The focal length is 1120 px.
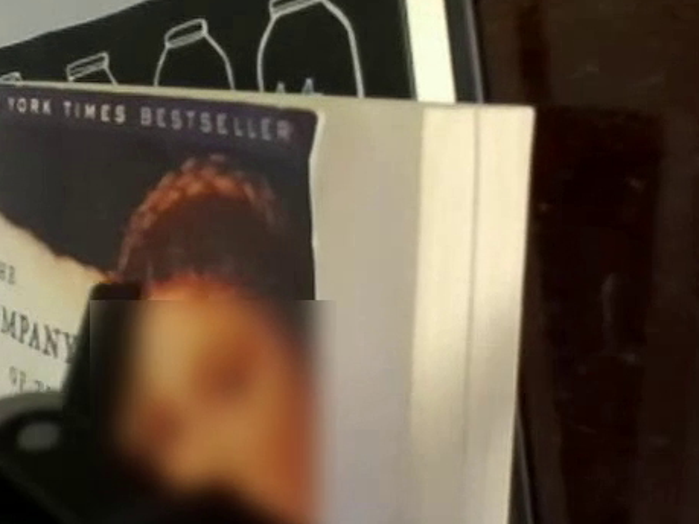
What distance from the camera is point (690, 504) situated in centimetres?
22.2

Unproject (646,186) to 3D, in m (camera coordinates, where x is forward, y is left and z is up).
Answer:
(0.219, -0.056, 0.015)

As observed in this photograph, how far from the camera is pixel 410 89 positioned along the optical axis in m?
0.21

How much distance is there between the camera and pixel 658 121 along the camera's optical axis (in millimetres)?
216

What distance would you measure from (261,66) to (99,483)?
142 millimetres

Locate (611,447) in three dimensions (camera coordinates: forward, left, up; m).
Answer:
(0.230, -0.051, -0.036)

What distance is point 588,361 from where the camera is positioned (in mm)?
230

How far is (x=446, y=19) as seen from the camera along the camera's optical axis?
0.23m

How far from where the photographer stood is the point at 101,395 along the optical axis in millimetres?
125

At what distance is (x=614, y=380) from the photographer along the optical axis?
22.8cm

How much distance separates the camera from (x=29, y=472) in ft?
0.35

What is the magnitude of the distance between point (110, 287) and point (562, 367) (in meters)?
0.12

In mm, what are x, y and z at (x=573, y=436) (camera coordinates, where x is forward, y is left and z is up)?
(235, -45, -35)

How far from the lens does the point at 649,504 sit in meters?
0.23
